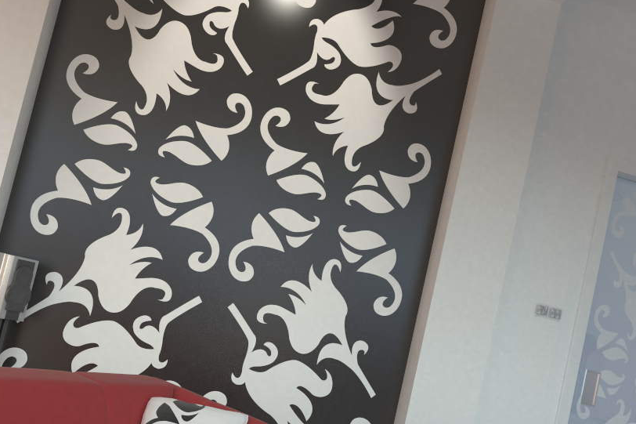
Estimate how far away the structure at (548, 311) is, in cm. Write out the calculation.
Edges: (535, 309), (561, 315)
True size ≈ 16.2 cm
Size in the image = √((561 - 535)² + (315 - 309)²) = 27 px
Focal length ≈ 690 px
Distance = focal length · true size / size in the image = 690 · 16.2 / 27 = 414.0 cm
